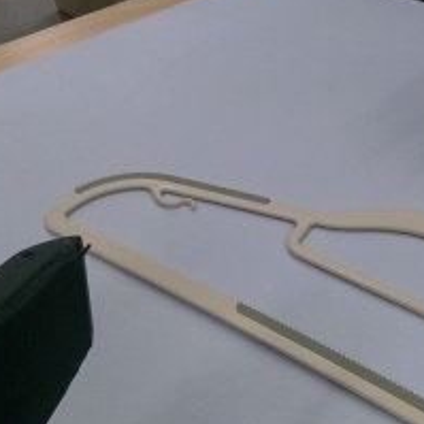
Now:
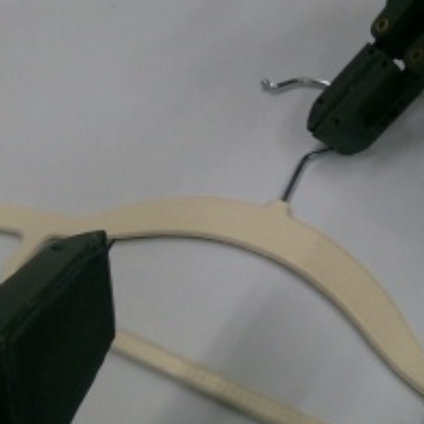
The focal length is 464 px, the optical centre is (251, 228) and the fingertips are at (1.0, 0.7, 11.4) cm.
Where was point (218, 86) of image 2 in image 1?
[401, 142]
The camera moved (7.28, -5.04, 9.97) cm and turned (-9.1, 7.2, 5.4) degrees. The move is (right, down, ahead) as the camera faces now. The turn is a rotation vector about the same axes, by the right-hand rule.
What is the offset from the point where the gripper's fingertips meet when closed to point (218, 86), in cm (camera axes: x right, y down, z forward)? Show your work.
Match in image 1: (401, 142)
Lens distortion: small
Corrected for the turn = (401, 142) rotated by (9.1, -7.2, -5.4) degrees = (332, 55)
Shift in x = 332 - 218 = 114 px
Pixels from centre = 332 - 251 = 81 px
Depth = (focal length * move right - pixels from centre * move ahead) / shift = (464 * 7.28 - 81 * 9.97) / 114 = (3377.92 - 807.57) / 114 = 2570.35 / 114 = 22.5 cm
Right of the camera = (x - centre x) * depth / focal length = (218 - 251) * 22.5 / 464 = -1.6 cm
Down from the camera = (y - centre y) * depth / focal length = (86 - 228) * 22.5 / 464 = -6.9 cm
Offset = (right, down, depth) - fingertips = (-1.6, -6.9, 22.5) - (1.0, 0.7, 11.4) = (-2.6, -7.6, 11.1) cm
Between the fingers? no
